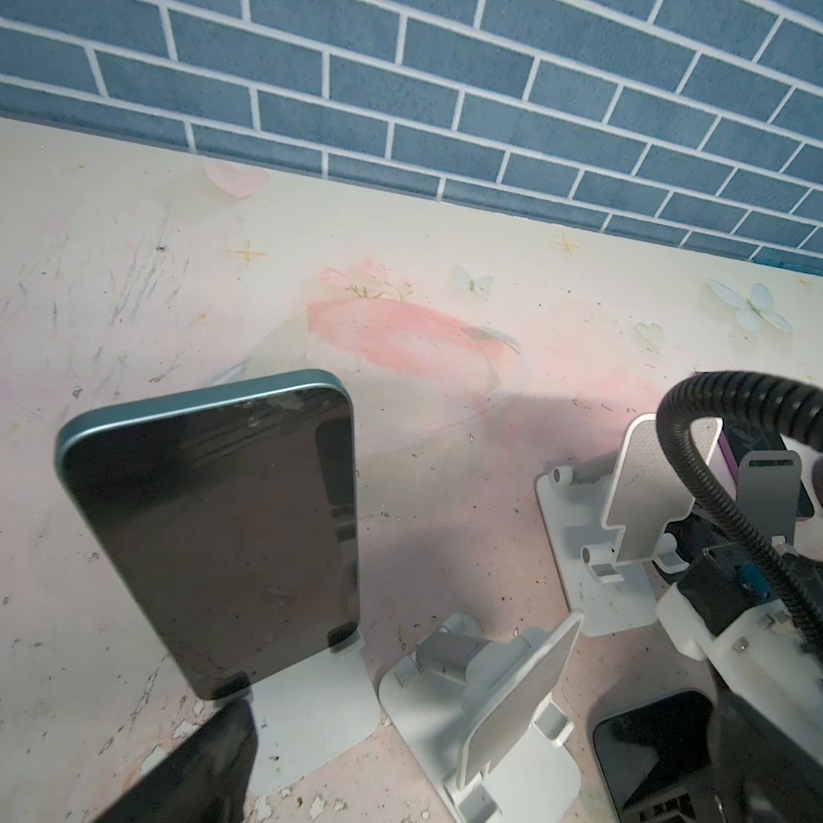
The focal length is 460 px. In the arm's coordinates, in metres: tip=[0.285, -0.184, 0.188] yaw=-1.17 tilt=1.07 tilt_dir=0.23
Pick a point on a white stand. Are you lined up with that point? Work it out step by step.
White stand: pixel (312, 704)
Spot straight below the gripper: (368, 755)
Error right in the picture ≈ -0.031 m
Error up in the picture ≈ 0.021 m
Picture right, in the arm's axes = (cos(yaw), sin(yaw)) = (cos(-1.17), sin(-1.17)) = (0.390, -0.921)
Picture up, in the arm's axes = (-sin(yaw), cos(yaw)) = (0.921, 0.390)
Move = error right · picture right + error up · picture up = -0.031 · (0.390, -0.921) + 0.021 · (0.921, 0.390) = (0.007, 0.037) m
Goal = tip + move = (0.285, -0.184) + (0.007, 0.037) = (0.292, -0.147) m
Distance to move = √(0.007² + 0.037²) = 0.038 m
Lined up (within 0.02 m)? 0.038 ≥ 0.02, so no
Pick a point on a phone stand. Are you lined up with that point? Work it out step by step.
Phone stand: pixel (481, 724)
Spot straight below the gripper: (368, 755)
Error right in the picture ≈ 0.025 m
Error up in the picture ≈ 0.006 m
Picture right, in the arm's axes = (cos(yaw), sin(yaw)) = (cos(-1.17), sin(-1.17)) = (0.390, -0.921)
Picture up, in the arm's axes = (-sin(yaw), cos(yaw)) = (0.921, 0.390)
Move = error right · picture right + error up · picture up = 0.025 · (0.390, -0.921) + 0.006 · (0.921, 0.390) = (0.015, -0.021) m
Goal = tip + move = (0.285, -0.184) + (0.015, -0.021) = (0.300, -0.205) m
Distance to move = √(0.015² + (-0.021)²) = 0.026 m
Lined up (within 0.02 m)? 0.026 ≥ 0.02, so no
